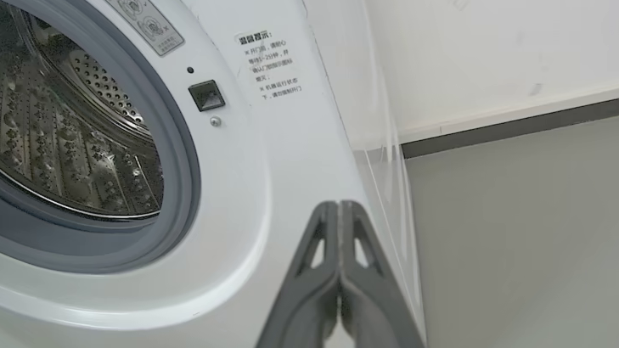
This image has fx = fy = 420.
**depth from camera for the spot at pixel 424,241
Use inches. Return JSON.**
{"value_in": 30.8}

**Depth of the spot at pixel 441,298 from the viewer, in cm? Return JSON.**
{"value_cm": 67.0}

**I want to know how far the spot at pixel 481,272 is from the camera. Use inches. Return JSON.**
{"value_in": 26.8}

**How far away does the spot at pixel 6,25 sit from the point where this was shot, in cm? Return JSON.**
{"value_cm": 66.3}

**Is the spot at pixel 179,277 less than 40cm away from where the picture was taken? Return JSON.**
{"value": false}

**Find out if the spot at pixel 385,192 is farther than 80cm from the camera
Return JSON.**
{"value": false}

